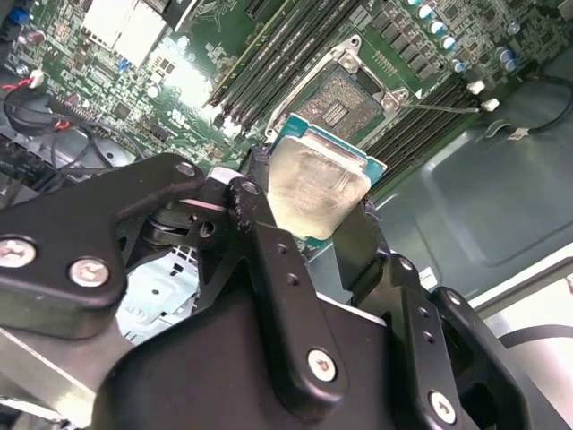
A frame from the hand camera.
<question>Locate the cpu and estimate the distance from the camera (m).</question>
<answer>(x=318, y=193), 0.147 m</answer>
